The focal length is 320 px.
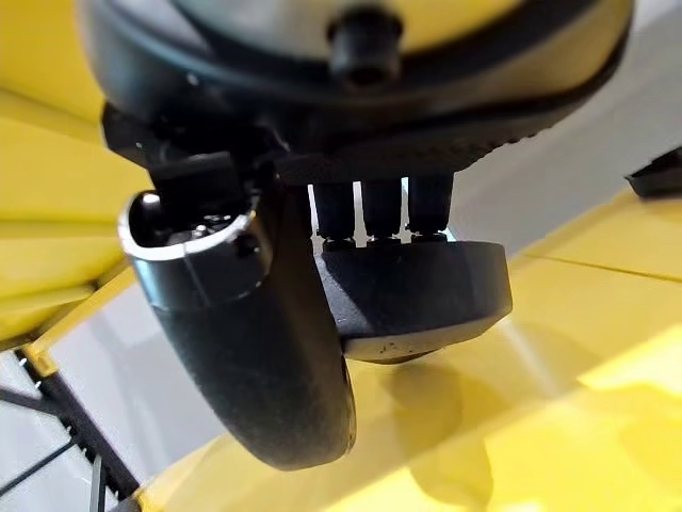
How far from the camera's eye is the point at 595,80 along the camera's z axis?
53 mm

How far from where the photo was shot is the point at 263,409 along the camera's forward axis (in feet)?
0.25

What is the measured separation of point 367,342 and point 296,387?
3.9cm

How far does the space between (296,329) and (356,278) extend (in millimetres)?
47

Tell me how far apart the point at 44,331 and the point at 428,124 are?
2.943 feet

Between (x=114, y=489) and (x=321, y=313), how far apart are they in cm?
88.9

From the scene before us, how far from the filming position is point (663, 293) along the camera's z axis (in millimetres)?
216

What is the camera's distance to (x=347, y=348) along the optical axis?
112 mm

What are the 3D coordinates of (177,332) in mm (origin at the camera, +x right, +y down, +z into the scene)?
(-32, 13, 64)

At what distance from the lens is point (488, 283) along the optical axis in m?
0.12

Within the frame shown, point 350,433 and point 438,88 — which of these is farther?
point 350,433

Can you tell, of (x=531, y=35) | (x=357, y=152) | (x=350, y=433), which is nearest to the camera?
(x=531, y=35)

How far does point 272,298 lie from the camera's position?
6.4 cm

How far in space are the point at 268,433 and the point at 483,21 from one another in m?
0.09

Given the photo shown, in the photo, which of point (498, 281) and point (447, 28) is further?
point (498, 281)

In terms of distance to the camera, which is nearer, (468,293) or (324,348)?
(324,348)

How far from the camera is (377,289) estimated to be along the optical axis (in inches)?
4.42

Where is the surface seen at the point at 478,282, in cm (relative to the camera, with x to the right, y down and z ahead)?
(5.0, 0.5, 11.4)

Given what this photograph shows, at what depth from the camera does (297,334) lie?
7.1cm

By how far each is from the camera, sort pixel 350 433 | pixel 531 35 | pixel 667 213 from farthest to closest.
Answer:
pixel 667 213 > pixel 350 433 > pixel 531 35

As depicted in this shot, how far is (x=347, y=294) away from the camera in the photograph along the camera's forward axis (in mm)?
112

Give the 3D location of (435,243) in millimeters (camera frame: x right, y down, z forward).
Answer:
(34, -8, 114)

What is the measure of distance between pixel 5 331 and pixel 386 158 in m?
0.84
